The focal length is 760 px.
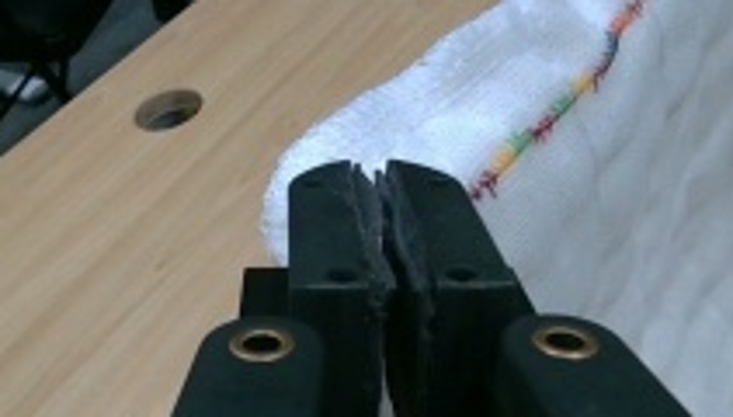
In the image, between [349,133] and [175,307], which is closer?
[349,133]

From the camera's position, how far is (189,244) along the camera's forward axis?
415 mm

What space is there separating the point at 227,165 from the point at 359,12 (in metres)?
0.191

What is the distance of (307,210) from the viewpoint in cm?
10.3

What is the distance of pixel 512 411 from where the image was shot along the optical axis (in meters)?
0.072

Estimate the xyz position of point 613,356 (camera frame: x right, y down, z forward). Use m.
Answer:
(0.023, 0.014, 0.072)

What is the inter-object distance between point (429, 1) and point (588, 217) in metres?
0.454

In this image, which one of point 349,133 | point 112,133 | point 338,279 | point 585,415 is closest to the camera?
point 585,415

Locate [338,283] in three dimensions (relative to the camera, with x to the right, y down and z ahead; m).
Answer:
(-0.003, 0.008, 0.084)

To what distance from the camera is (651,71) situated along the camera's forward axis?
178 mm

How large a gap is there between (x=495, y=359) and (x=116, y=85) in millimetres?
534

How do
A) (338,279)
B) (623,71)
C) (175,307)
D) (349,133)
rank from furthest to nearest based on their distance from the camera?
1. (175,307)
2. (623,71)
3. (349,133)
4. (338,279)

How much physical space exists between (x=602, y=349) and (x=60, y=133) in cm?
51.1

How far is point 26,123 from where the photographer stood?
1.651 m

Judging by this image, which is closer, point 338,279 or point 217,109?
point 338,279

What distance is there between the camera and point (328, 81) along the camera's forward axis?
519 millimetres

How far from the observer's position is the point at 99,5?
1.316 metres

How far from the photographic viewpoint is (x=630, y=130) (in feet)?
0.560

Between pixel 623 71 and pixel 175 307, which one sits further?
pixel 175 307

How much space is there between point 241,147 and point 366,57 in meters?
0.119

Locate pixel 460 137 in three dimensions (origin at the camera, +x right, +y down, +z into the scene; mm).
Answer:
(17, -13, 143)

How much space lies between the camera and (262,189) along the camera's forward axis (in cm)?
44.3

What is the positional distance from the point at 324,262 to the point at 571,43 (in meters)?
0.102
